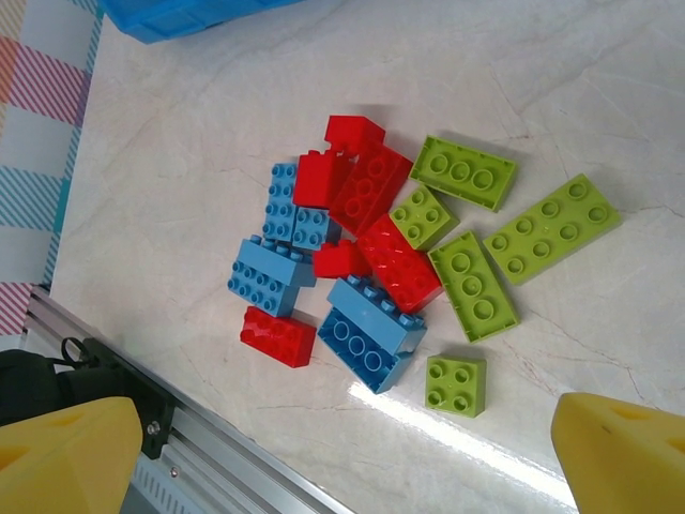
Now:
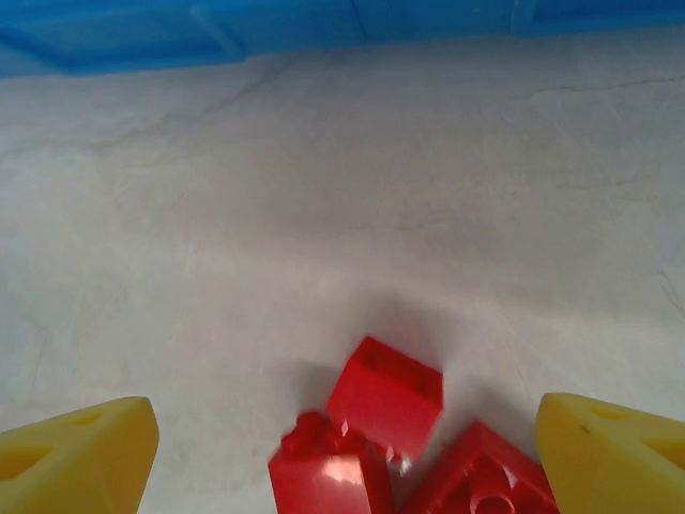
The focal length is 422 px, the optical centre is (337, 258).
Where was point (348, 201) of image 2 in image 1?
[364, 54]
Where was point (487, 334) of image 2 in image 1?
[413, 105]
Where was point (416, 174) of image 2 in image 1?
[393, 36]
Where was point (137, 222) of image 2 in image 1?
[280, 78]
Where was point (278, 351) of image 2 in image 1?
[326, 128]
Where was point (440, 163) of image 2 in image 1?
[403, 30]
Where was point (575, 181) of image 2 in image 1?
[457, 28]
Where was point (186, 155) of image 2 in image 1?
[304, 45]
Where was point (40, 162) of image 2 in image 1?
[247, 58]
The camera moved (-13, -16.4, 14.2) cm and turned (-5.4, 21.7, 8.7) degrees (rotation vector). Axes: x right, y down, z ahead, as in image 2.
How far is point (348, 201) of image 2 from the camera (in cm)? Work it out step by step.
Same point in image 1: (364, 54)
Lens distortion: small
Without the rotation = (364, 54) rotated by (5.4, -21.7, -8.7) degrees = (157, -3)
Disparity in y = -3 - 201 = -204 px
Pixels from centre = -3 - 258 = -261 px
Depth = (focal length * move down - pixels from centre * move ahead) / disparity = (422 * (-16.4) - (-261) * 14.2) / (-204) = (-6920.8 - (-3706.2)) / (-204) = -3214.6 / (-204) = 15.8 cm
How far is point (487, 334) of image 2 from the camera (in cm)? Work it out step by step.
Same point in image 1: (413, 105)
Lens distortion: small
Without the rotation = (413, 105) rotated by (5.4, -21.7, -8.7) degrees = (223, 57)
Disparity in y = 57 - 334 = -277 px
Pixels from centre = 57 - 258 = -201 px
Depth = (focal length * move down - pixels from centre * move ahead) / disparity = (422 * (-16.4) - (-201) * 14.2) / (-277) = (-6920.8 - (-2854.2)) / (-277) = -4066.6 / (-277) = 14.7 cm
